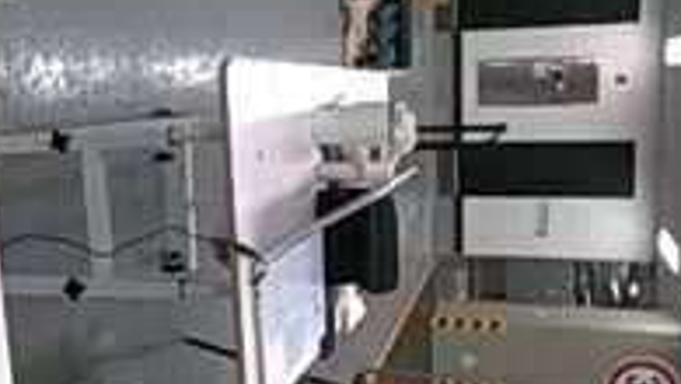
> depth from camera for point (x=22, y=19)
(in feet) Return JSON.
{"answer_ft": 6}
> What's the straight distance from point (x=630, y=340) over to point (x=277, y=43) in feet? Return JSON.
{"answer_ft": 17}
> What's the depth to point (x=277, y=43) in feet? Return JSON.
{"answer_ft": 11}
